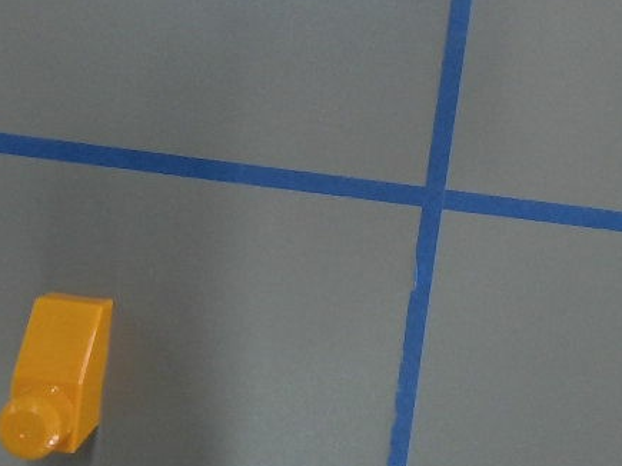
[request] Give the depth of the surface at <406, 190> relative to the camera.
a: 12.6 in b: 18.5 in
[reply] a: 12.6 in
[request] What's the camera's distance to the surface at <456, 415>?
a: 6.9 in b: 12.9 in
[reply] b: 12.9 in
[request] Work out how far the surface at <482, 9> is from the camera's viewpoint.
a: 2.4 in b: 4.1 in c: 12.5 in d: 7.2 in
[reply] c: 12.5 in
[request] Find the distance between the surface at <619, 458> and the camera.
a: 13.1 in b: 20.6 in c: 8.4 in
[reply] a: 13.1 in
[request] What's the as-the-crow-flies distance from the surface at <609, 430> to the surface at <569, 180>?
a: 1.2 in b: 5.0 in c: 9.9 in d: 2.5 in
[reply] b: 5.0 in
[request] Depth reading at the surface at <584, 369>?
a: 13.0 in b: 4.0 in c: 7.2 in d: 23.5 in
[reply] a: 13.0 in
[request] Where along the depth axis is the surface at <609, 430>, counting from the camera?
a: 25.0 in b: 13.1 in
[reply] b: 13.1 in
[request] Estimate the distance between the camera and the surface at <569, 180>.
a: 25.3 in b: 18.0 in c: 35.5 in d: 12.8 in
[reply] d: 12.8 in
